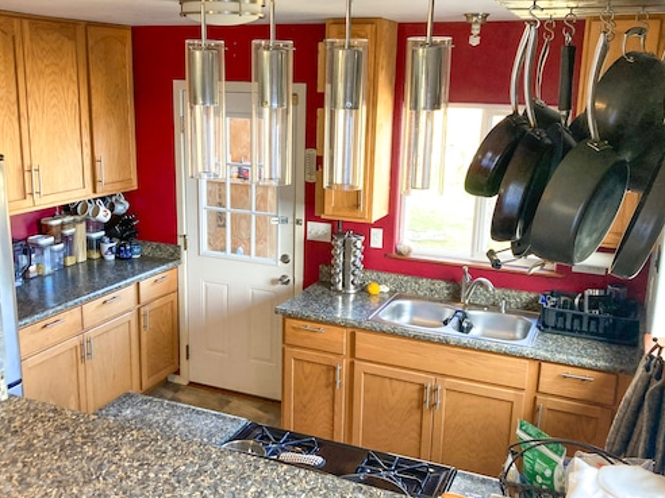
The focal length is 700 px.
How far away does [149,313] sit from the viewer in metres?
4.39

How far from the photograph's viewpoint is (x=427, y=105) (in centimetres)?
128

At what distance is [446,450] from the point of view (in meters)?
3.49

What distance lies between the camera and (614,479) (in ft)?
3.61

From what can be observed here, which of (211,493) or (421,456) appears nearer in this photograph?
(211,493)

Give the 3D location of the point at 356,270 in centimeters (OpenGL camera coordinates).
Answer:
(14, -13, -403)

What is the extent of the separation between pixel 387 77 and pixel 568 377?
68.8 inches

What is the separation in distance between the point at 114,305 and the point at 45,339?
567 millimetres

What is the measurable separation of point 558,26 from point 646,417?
7.84ft

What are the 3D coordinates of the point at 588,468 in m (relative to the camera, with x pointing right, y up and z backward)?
(0.40, -0.34, -1.09)

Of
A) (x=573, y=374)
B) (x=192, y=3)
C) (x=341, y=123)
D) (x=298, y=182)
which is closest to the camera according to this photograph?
(x=341, y=123)

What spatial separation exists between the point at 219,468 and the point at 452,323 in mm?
2397

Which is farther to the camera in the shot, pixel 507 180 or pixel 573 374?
pixel 573 374

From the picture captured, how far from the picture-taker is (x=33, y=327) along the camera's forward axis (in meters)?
3.44

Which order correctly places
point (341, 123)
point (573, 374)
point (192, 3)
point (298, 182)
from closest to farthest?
1. point (341, 123)
2. point (192, 3)
3. point (573, 374)
4. point (298, 182)

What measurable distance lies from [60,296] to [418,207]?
2058mm

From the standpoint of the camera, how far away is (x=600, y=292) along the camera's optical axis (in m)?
3.54

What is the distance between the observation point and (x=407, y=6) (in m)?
2.91

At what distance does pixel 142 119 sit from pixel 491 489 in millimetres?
3347

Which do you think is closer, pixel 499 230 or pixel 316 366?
pixel 499 230

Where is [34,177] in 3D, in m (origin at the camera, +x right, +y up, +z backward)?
(-1.63, 0.39, -3.74)

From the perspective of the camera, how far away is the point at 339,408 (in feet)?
12.1

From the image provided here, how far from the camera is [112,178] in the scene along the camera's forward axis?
171 inches
